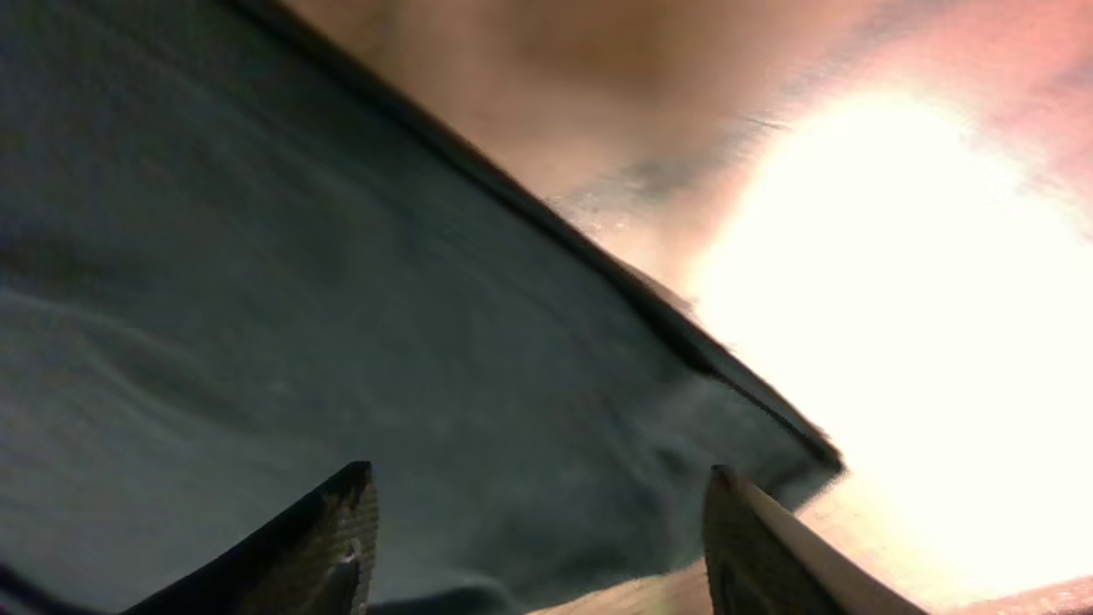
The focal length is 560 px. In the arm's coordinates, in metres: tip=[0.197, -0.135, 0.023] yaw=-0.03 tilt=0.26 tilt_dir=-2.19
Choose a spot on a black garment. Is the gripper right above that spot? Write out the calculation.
Black garment: pixel (301, 301)
Where the gripper would land: (567, 355)
Offset right in the image ≈ -0.064 m
Offset up in the image ≈ 0.006 m
Image right, in the arm's axes = (cos(yaw), sin(yaw)) = (cos(-0.03), sin(-0.03)) = (1.000, -0.030)
Image up, in the arm's axes = (-sin(yaw), cos(yaw)) = (0.030, 1.000)
Move = offset right · image right + offset up · image up = -0.064 · (1.000, -0.030) + 0.006 · (0.030, 1.000) = (-0.064, 0.008) m
Target = tip + move = (0.197, -0.135) + (-0.064, 0.008) = (0.133, -0.127) m
Distance to move = √((-0.064)² + 0.008²) = 0.064 m
Lined up (within 0.02 m)? 0.064 ≥ 0.02, so no
